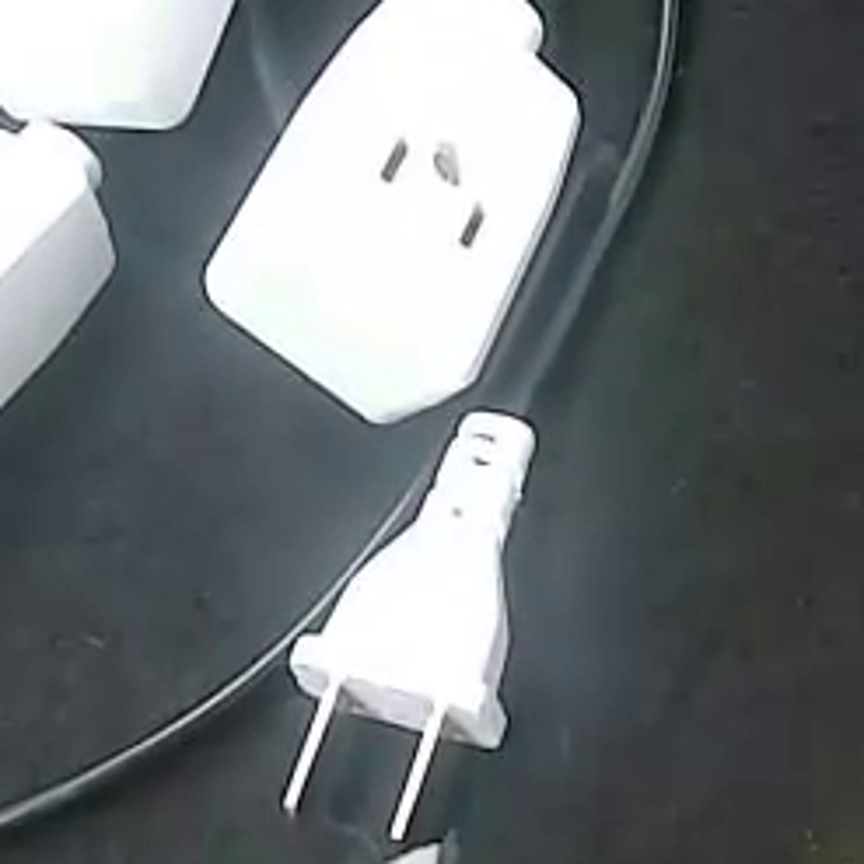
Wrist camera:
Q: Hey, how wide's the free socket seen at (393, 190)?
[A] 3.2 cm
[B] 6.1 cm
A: [A]
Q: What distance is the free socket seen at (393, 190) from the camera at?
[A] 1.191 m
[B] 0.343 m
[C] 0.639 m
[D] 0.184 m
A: [D]
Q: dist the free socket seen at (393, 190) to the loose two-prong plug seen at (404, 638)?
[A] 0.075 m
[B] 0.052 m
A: [B]
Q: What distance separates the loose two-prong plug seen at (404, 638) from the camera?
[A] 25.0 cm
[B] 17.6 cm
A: [B]
